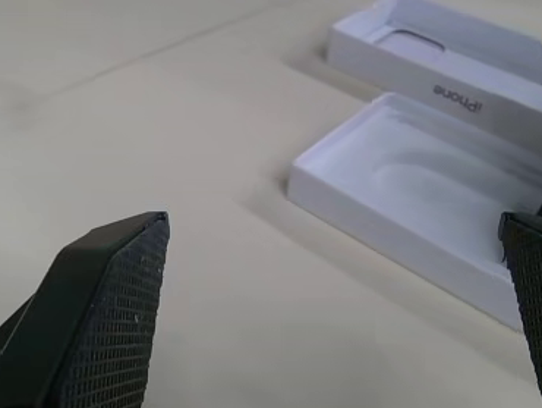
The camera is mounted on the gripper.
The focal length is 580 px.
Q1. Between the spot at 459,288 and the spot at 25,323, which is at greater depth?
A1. spot at 459,288

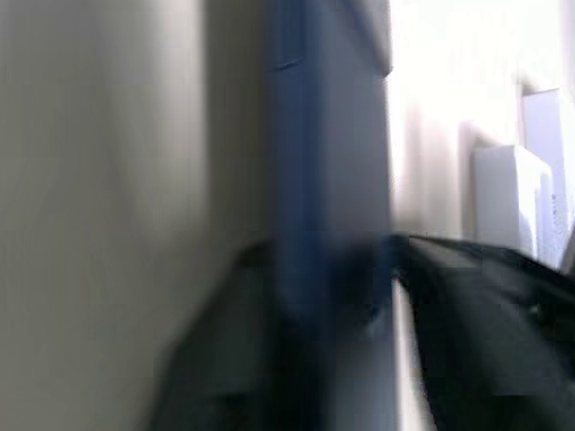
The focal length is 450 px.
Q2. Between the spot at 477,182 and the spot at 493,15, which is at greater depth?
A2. spot at 493,15

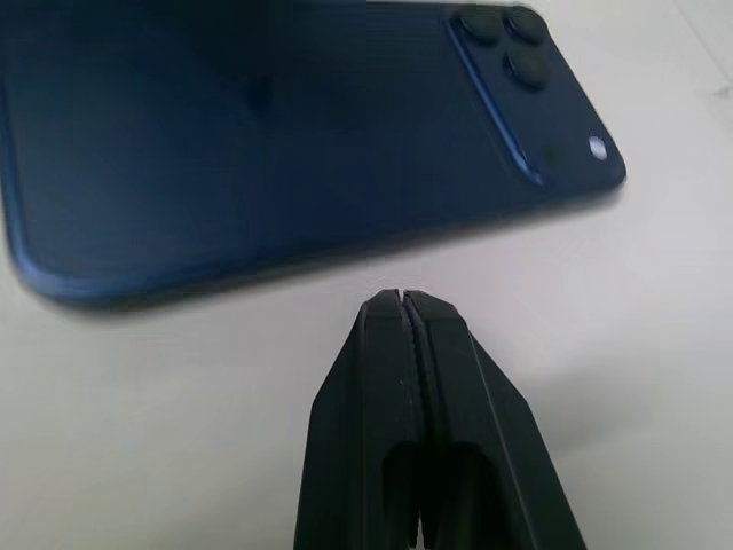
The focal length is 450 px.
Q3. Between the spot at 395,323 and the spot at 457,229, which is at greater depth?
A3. spot at 457,229

